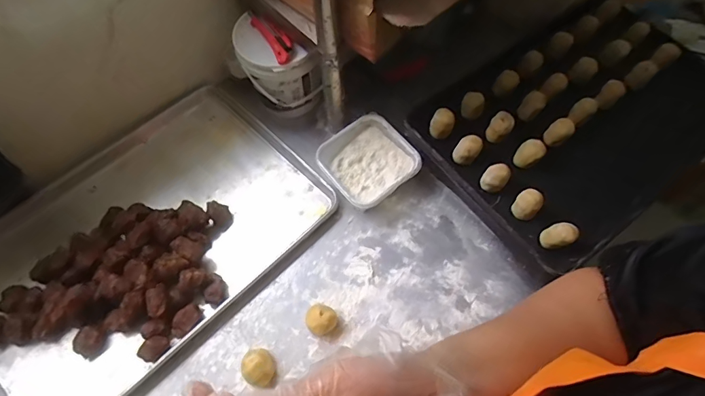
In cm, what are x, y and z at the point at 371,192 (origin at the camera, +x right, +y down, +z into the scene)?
(3.8, -1.0, 82.5)

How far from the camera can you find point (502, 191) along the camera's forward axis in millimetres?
776

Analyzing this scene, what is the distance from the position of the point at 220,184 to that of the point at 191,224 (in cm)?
12.1

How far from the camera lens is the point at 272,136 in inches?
35.75

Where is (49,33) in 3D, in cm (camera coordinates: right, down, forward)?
(-46.5, -25.2, 70.2)

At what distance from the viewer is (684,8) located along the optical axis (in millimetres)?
1031

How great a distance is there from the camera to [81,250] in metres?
0.751

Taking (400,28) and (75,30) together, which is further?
(75,30)

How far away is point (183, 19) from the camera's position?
3.582ft

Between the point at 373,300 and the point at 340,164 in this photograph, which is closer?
the point at 373,300

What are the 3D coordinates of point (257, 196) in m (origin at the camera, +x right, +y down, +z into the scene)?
(-0.183, -0.002, 0.865)

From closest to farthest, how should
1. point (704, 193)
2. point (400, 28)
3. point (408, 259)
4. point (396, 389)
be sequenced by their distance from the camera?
point (396, 389) < point (400, 28) < point (408, 259) < point (704, 193)

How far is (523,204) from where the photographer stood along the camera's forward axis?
0.722 metres

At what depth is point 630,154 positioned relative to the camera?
2.703ft

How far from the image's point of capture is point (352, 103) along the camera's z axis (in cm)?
102.3

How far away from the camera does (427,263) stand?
0.788m

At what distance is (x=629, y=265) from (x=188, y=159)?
31.97 inches

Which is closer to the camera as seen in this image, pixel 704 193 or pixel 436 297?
pixel 436 297

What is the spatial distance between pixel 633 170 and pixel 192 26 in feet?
3.444

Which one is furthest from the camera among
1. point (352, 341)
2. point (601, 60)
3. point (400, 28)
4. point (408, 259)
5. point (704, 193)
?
point (704, 193)

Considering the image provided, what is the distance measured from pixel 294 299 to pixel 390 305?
166 mm

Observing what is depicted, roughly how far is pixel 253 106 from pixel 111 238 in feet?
1.291

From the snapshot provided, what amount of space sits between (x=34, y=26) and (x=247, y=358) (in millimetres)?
591
